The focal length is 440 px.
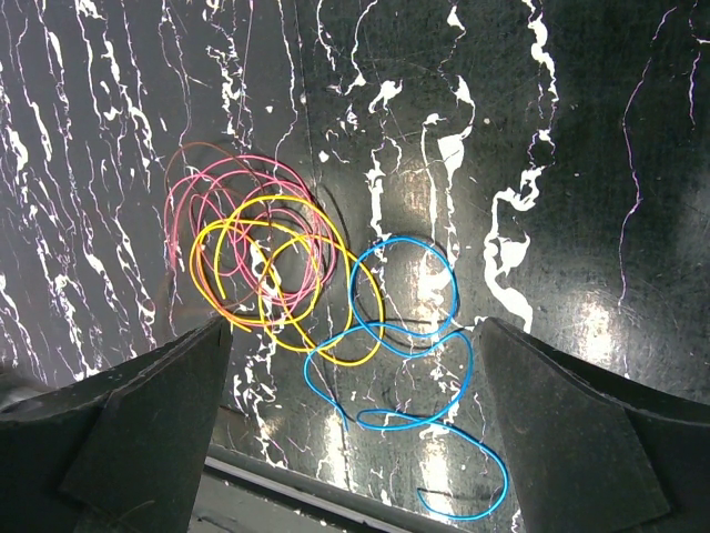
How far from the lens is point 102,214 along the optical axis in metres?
0.394

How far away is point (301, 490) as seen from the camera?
1.241 feet

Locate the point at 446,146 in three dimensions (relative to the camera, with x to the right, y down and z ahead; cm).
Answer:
(4.6, -6.6, 22.9)

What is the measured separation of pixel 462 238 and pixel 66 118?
0.363 metres

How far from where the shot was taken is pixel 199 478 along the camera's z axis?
12.1 cm

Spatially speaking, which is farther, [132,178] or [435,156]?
[132,178]

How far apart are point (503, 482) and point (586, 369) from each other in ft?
0.691

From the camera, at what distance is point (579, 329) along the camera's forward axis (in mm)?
223

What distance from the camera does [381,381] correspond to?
0.295 m

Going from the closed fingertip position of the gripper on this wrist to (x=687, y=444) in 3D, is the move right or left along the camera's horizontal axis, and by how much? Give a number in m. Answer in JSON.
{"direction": "right", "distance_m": 0.045}

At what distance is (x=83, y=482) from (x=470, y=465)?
10.13 inches

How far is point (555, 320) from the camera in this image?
0.227 meters

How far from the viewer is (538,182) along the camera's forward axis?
21.2 cm

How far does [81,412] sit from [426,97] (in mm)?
209

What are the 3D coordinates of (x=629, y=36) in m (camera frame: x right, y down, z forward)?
(0.113, -0.098, 0.180)

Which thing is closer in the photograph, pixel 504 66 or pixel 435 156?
pixel 504 66

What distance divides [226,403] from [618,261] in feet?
1.069

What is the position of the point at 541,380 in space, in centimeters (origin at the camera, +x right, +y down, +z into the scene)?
(4.3, 2.5, 10.1)

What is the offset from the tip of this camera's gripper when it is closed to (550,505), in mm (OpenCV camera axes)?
(45, 33, -53)

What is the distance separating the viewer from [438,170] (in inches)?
9.22

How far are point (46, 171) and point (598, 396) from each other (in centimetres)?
50.1

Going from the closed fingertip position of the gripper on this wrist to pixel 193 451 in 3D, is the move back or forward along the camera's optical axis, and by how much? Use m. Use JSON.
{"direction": "back", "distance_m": 0.033}

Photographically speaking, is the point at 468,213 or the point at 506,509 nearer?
the point at 468,213

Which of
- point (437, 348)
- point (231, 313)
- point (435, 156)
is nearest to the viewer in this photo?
point (435, 156)

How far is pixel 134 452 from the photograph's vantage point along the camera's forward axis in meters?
0.086

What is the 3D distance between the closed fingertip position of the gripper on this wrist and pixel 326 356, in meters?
0.166

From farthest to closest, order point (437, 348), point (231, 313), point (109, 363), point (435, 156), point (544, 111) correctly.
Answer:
point (109, 363) > point (231, 313) > point (437, 348) > point (435, 156) > point (544, 111)
